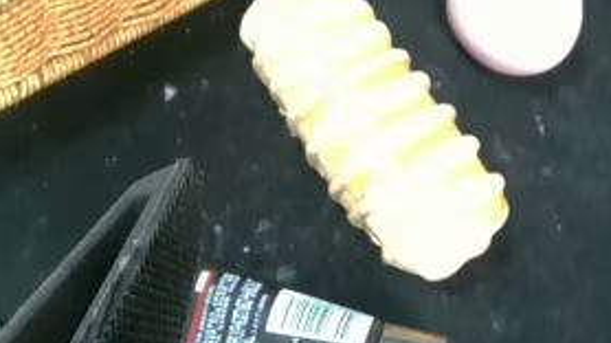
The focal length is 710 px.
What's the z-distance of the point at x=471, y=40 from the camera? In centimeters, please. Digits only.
33.7
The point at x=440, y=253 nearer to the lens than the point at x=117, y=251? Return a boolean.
False
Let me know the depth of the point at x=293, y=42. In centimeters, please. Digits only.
30.5
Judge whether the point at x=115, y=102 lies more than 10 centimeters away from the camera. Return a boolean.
True
